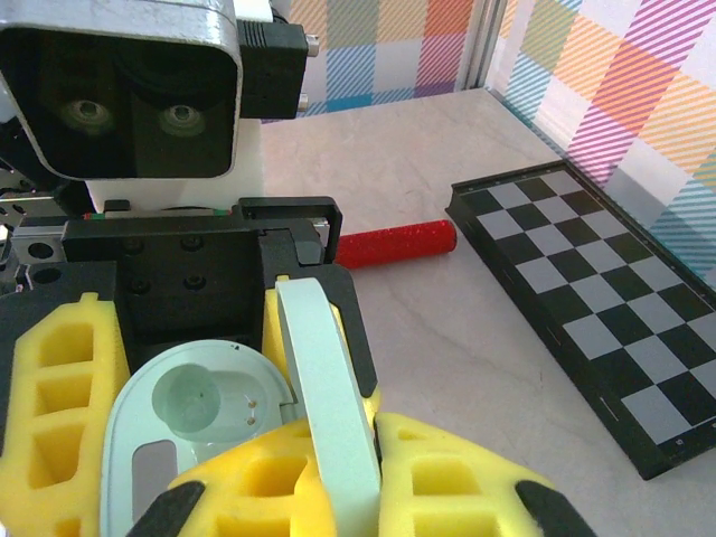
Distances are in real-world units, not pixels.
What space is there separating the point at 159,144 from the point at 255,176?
1.83 inches

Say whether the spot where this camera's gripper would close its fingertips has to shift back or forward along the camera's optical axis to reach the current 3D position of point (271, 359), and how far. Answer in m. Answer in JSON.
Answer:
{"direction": "forward", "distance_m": 0.022}

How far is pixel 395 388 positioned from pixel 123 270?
328 mm

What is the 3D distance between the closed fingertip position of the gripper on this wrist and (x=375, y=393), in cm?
2.0

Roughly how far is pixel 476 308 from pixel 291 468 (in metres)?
0.432

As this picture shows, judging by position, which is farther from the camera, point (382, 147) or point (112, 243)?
point (382, 147)

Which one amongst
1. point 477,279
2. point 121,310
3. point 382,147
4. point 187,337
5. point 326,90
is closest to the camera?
point 121,310

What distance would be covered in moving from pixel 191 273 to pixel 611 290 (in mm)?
447

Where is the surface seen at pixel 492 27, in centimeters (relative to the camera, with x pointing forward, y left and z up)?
(75.6, -24.3, 42.1)

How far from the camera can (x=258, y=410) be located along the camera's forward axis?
3.86 inches

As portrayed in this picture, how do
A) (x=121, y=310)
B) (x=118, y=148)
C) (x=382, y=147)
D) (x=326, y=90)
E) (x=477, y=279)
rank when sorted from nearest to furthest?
(x=118, y=148)
(x=121, y=310)
(x=477, y=279)
(x=382, y=147)
(x=326, y=90)

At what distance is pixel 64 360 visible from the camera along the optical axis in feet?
0.330

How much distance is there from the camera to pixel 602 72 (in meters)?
0.596

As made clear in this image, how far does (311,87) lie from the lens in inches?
29.25

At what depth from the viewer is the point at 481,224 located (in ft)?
1.657

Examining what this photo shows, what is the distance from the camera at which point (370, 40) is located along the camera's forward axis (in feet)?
2.362

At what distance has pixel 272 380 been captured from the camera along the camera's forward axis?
10.1 cm

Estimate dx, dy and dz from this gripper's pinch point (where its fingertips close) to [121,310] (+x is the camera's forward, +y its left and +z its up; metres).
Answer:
(0.023, 0.063, 0.024)

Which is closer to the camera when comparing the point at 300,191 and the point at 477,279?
the point at 477,279

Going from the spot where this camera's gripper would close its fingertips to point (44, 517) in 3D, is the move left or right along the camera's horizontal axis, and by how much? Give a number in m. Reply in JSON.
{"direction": "left", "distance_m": 0.059}

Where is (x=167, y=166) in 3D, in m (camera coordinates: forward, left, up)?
(0.103, 0.044, 0.024)

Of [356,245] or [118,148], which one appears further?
[356,245]

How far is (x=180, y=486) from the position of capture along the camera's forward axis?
6.3 cm

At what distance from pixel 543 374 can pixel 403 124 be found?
1.474 ft

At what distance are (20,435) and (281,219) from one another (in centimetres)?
8.3

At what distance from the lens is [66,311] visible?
100mm

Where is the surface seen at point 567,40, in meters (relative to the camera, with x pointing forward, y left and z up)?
(0.635, -0.314, 0.335)
